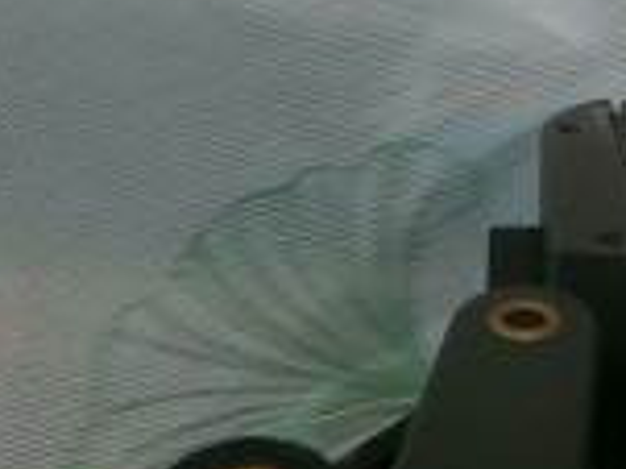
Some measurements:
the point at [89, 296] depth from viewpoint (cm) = 12.5
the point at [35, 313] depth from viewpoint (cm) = 12.5
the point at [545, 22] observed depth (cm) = 12.8
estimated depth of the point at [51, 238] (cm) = 12.8
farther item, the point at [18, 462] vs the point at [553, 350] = point at [18, 462]
